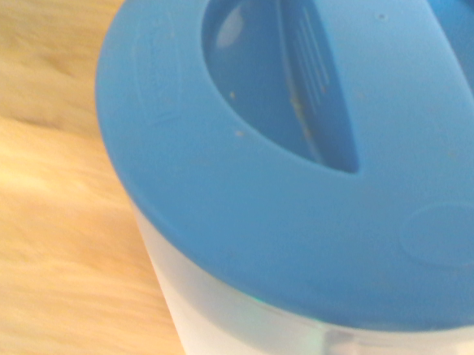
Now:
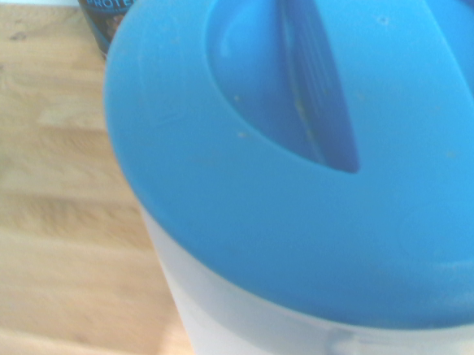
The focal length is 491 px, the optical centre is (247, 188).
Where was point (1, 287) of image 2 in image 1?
out of view
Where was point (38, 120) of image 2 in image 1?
out of view
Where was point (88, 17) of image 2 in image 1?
out of view
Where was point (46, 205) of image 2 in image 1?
out of view
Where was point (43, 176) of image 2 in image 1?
out of view
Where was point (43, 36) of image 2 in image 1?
out of view
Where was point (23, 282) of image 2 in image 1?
out of view
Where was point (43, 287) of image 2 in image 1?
out of view
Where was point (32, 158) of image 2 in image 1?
out of view
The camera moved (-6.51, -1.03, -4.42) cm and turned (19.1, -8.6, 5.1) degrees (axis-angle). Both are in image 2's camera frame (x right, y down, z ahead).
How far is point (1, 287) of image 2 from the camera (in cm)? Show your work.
Same point in image 1: out of view, so can't triangulate
Depth by eye: about 50.0 cm
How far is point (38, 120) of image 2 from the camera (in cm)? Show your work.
Same point in image 1: out of view, so can't triangulate
Depth by eye: about 63.3 cm
